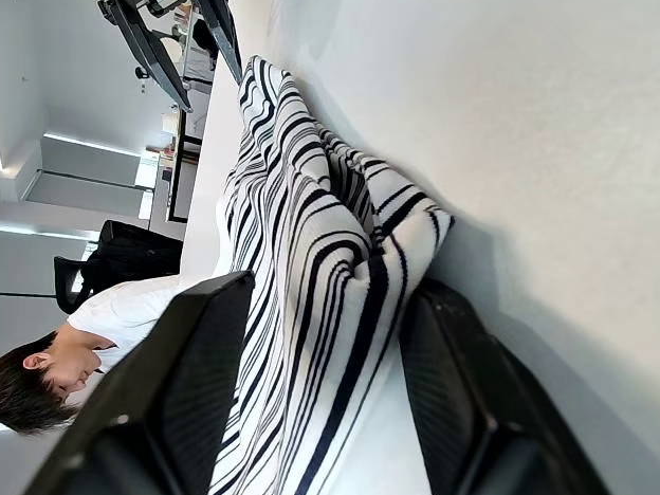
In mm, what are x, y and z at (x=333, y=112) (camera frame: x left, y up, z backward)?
(-2, 71, -173)

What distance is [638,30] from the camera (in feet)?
0.208

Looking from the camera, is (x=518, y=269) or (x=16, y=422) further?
(x=16, y=422)

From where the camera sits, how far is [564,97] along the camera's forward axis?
2.88 inches

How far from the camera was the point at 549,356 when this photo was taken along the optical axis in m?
0.066

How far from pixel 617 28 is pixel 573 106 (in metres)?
0.017

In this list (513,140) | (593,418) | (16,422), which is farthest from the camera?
(16,422)

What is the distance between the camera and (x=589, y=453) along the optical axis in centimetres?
5.8

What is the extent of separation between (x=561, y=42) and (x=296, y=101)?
121 mm

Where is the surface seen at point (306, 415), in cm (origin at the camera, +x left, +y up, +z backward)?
(0.7, -5.0, -9.2)

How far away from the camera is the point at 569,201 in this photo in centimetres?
6.8

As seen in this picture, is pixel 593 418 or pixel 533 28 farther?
pixel 533 28

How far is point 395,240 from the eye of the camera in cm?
7.5

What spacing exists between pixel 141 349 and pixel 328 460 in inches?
2.57

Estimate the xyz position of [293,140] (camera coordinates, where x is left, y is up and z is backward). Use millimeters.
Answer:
(16, 46, -142)

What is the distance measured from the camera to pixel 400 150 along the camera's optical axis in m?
0.115

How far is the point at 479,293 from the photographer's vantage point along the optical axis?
0.078 meters

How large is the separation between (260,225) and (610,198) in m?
0.150

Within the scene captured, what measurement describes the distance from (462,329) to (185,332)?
5.5 centimetres

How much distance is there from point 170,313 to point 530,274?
7.9 centimetres

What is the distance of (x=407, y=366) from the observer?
0.253 ft

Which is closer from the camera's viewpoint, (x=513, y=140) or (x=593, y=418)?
(x=593, y=418)

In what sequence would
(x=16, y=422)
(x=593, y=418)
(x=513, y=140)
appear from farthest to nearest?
(x=16, y=422) > (x=513, y=140) > (x=593, y=418)
